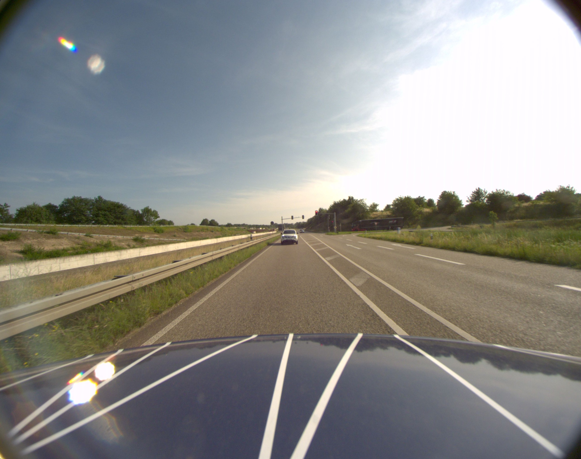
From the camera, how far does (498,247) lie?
10.6 meters

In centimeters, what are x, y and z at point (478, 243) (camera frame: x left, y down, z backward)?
(-1117, 70, -1221)

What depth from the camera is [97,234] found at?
50704mm

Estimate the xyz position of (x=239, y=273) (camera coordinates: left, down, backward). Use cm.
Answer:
(206, 165, -806)

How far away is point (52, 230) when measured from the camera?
42221 mm

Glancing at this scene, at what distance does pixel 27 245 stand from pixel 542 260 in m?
62.4

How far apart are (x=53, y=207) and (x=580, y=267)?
117154 millimetres

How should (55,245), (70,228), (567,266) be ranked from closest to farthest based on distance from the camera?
(567,266) → (55,245) → (70,228)

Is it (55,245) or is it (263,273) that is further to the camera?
(55,245)

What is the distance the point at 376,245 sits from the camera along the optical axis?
18457 millimetres

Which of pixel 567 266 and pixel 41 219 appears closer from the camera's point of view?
pixel 567 266

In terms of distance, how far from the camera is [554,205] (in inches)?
2589

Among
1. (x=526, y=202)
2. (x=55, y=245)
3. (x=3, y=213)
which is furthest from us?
(x=526, y=202)

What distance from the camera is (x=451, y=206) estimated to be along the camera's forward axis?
72479 mm

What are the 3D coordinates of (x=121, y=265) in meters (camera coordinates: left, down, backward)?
(17.60, 3.43, -21.16)

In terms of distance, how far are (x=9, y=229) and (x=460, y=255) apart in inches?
2579

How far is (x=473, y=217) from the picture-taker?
233 ft

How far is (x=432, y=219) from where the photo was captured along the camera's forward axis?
73260 millimetres

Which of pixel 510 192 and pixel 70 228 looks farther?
pixel 510 192

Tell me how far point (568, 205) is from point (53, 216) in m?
168

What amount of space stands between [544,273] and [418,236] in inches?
618

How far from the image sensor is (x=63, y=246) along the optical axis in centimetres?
4001

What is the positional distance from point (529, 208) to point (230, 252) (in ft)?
339
